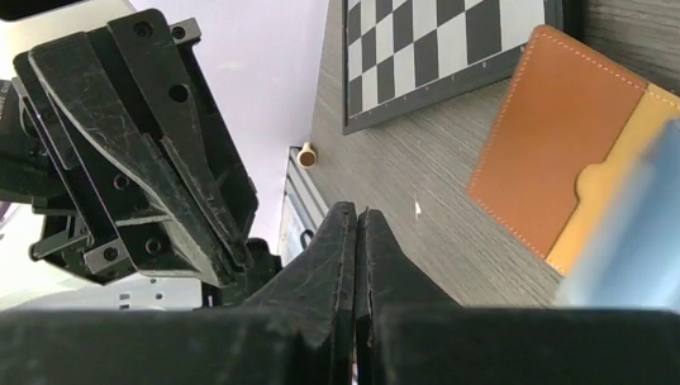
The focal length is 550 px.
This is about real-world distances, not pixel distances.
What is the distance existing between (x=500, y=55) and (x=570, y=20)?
4.9 cm

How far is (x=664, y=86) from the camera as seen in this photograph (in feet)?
0.730

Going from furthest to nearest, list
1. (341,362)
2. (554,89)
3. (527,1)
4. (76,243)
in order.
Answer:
(76,243)
(527,1)
(554,89)
(341,362)

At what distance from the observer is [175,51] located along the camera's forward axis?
223mm

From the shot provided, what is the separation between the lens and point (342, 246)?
0.110 meters

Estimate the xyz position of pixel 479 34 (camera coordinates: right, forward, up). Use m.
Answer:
(0.083, 0.317, 0.094)

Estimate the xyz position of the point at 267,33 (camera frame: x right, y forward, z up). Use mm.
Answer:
(-96, 730, 215)

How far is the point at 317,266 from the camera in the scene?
0.324 ft

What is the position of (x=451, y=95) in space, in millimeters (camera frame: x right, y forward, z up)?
(72, 347, 63)

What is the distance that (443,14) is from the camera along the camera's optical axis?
356 mm

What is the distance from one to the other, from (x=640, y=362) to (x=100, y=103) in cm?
21.2

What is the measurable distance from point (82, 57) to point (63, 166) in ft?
0.162

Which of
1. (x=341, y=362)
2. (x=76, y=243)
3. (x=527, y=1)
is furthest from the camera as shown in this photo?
(x=76, y=243)

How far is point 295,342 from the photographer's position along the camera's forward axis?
4.0 centimetres

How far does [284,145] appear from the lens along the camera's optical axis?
81.4 cm

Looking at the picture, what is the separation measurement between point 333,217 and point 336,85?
51.7cm

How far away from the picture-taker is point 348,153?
23.46 inches

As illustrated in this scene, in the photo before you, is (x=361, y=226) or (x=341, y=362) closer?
(x=341, y=362)

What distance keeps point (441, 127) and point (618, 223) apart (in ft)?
0.655

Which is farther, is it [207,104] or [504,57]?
[504,57]

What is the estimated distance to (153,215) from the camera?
212mm

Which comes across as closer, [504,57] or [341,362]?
[341,362]
